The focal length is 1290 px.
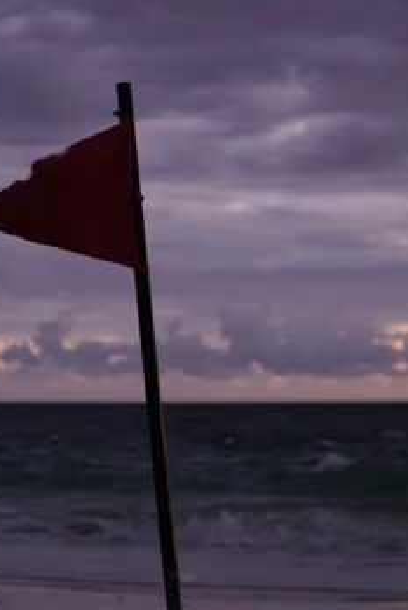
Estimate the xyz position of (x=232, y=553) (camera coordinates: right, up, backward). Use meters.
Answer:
(0.45, -4.07, -21.88)

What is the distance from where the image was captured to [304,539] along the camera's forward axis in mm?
24214

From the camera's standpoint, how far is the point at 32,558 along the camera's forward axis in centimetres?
2031

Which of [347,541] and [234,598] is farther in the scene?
[347,541]

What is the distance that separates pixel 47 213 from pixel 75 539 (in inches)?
656

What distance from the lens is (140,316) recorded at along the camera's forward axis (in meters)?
7.54

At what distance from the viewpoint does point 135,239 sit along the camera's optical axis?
25.0 ft

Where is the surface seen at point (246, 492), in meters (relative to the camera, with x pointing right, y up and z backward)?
(1.13, -5.06, -35.98)

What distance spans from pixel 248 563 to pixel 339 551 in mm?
2518

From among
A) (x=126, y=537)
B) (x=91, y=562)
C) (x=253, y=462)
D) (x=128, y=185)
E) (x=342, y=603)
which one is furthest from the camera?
(x=253, y=462)

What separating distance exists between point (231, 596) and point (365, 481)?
2237cm

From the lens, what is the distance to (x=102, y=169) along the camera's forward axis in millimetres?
7646

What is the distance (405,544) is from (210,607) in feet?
28.1

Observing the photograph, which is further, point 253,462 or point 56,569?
point 253,462

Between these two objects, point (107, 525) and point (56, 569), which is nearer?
point (56, 569)

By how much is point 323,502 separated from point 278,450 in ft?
91.6

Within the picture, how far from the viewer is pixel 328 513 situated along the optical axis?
29.5 m

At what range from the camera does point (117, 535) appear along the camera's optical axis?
24041mm

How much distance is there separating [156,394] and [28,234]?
1194 millimetres

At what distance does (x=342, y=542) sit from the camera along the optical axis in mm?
23620

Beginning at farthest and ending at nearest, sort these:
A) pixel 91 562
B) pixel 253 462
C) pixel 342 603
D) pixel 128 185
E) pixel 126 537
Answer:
pixel 253 462 > pixel 126 537 > pixel 91 562 > pixel 342 603 > pixel 128 185

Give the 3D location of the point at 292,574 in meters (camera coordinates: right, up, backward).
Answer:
(1.25, -3.85, -19.17)

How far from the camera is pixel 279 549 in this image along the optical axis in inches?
887
